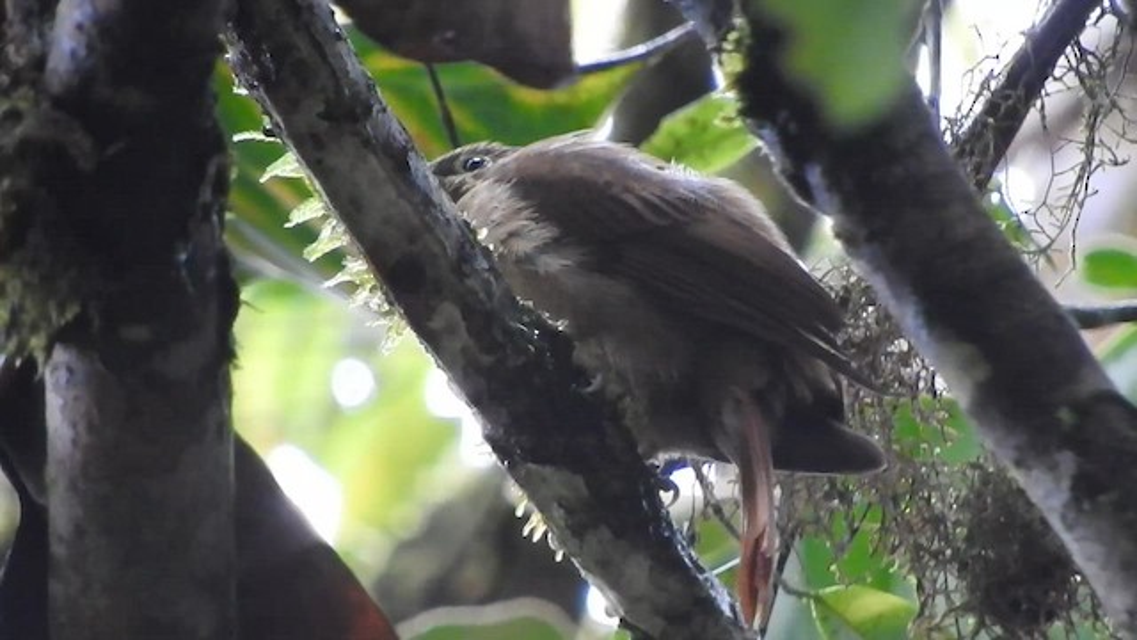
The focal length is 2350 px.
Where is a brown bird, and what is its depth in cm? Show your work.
Position in the image: (675, 312)
Opposite edges: (501, 144), (828, 472)
Size in the image = sqrt((828 - 501)^2 + (472 - 144)^2) = 463 px
Actual size: about 12.0 cm
Depth = focal length * actual size / size in the image = 2350 * 12.0 / 463 = 60.9 cm
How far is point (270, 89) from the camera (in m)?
0.449
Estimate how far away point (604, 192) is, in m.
0.620
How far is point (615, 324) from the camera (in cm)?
60.6
